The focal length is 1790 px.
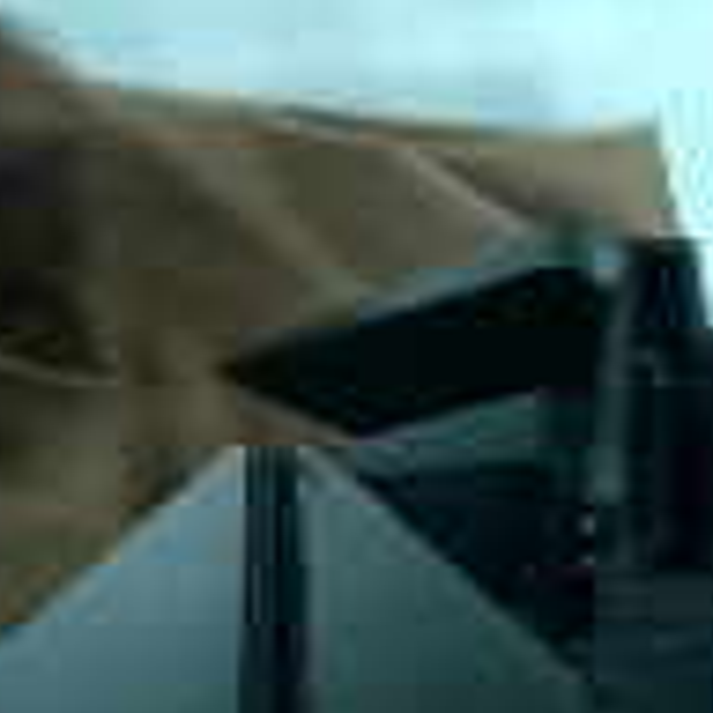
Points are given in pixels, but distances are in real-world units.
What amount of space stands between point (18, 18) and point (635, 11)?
247 mm

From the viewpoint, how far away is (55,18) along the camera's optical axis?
1.630 ft

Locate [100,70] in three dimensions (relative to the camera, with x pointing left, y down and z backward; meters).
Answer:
(0.073, -0.082, -0.503)

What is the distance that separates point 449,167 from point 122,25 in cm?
12.4

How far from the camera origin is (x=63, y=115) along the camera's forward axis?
0.490 metres

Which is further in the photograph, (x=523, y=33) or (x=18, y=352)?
(x=523, y=33)

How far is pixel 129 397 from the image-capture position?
494 mm

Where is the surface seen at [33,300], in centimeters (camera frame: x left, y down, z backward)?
(8.7, -1.5, -47.8)

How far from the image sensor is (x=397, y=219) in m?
0.559

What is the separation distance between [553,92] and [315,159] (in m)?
0.109

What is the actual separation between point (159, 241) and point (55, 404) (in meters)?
0.058

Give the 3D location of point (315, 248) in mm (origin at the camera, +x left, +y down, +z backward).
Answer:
(12, -32, -536)

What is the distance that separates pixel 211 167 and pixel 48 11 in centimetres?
6.5

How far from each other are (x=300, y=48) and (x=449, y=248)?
0.080 meters

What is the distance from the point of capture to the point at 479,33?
593 millimetres

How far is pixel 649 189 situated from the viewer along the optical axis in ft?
2.076

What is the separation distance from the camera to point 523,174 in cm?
59.6

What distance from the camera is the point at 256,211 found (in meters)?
0.524

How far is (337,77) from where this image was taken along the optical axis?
55.5 centimetres
